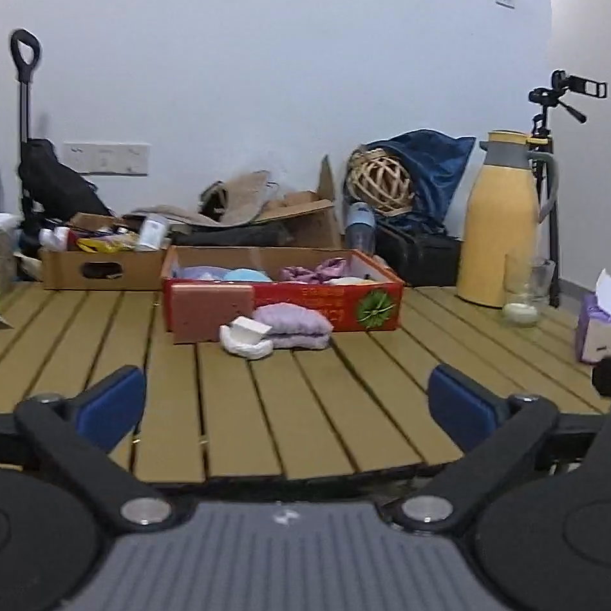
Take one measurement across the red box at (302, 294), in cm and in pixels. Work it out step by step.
True size ≈ 31.4 cm
Opposite edges: (164, 294), (402, 294)
Size in the image = 402 − 164 = 238 px
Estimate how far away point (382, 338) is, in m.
0.628
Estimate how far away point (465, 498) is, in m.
0.062
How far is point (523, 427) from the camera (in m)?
0.082
